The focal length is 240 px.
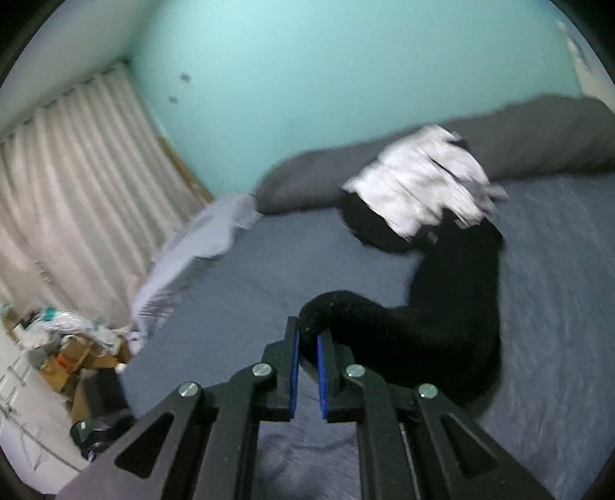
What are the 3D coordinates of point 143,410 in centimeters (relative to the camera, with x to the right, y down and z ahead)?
(-52.5, 47.6, 51.6)

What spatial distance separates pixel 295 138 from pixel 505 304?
48.78 inches

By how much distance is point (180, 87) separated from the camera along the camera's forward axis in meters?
1.170

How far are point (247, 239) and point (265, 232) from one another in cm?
12.5

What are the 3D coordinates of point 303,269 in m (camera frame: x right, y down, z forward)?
(-0.007, 0.020, 0.720)

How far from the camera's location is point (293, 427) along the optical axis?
0.343 meters

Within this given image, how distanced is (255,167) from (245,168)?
9.6 centimetres

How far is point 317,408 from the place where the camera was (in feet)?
1.163

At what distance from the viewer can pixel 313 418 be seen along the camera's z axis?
342mm

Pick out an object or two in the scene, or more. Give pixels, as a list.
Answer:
- black fabric garment [454, 307]

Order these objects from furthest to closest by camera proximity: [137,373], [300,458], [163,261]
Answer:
[163,261] → [137,373] → [300,458]

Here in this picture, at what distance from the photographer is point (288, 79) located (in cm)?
94.0

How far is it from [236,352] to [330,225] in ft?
1.770

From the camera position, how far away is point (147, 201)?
1.497 m

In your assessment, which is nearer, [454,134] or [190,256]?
[454,134]

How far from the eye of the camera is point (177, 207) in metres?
1.688

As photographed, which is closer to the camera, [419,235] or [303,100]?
[419,235]

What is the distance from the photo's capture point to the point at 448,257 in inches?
15.89
